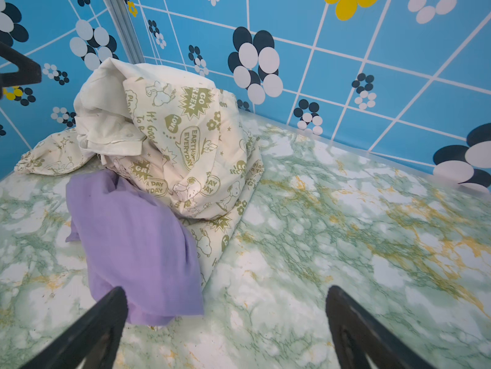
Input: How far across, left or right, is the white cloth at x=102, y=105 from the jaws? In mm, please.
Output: left 202
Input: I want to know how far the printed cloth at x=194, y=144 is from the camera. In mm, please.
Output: 349
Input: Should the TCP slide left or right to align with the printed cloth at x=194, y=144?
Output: left
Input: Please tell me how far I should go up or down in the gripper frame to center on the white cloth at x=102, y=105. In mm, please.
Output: up 34
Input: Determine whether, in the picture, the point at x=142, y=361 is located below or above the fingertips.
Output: Below.
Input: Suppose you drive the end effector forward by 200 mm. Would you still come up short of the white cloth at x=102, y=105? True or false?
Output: True.
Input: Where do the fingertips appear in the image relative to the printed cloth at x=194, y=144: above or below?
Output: Below.
